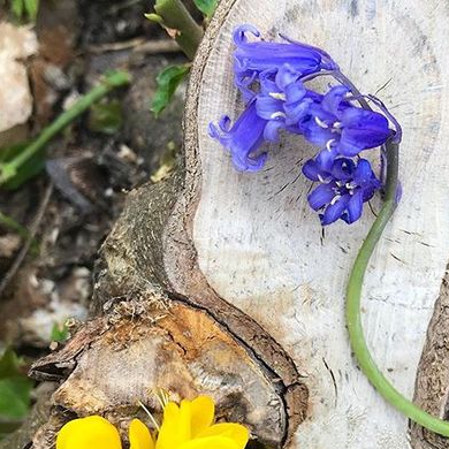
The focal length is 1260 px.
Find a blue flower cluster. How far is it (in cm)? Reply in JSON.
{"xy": [306, 120], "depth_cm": 21.8}
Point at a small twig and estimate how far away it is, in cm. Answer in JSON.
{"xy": [53, 130], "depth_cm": 30.4}
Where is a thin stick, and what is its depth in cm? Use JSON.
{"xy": [25, 244], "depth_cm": 31.0}
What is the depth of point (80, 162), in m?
0.31
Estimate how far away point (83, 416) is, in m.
0.22
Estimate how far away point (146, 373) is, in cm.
22.1
